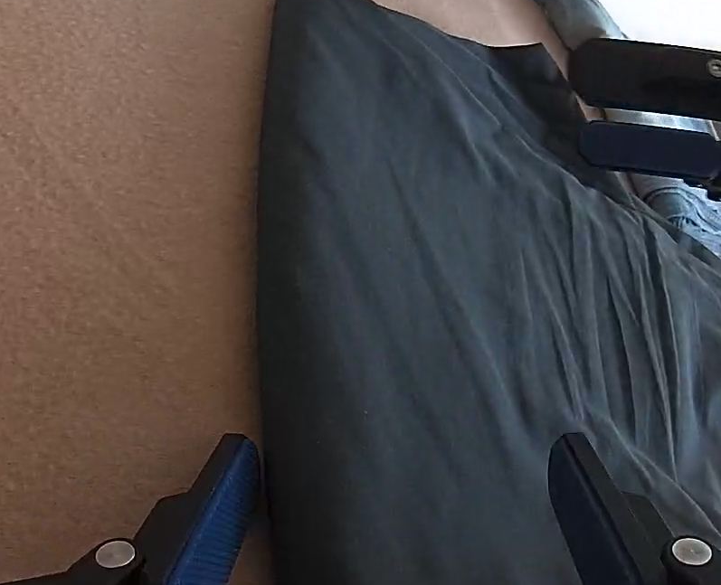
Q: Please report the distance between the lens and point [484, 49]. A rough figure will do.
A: Estimated at 28 centimeters.
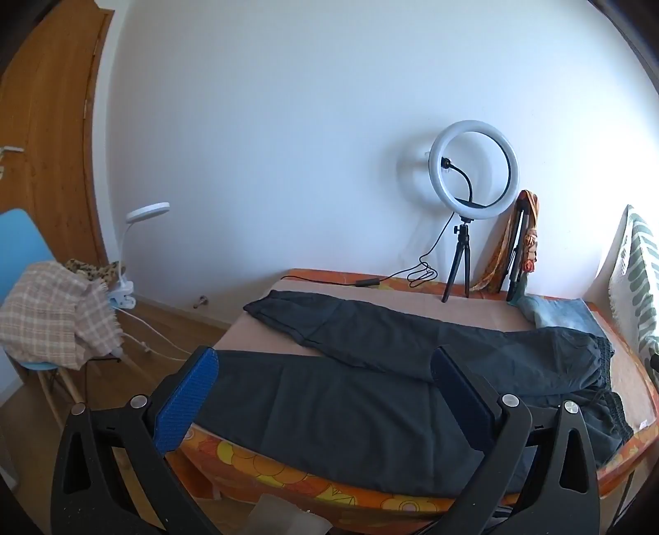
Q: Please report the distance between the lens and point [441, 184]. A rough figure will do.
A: Estimated at 53 centimeters.
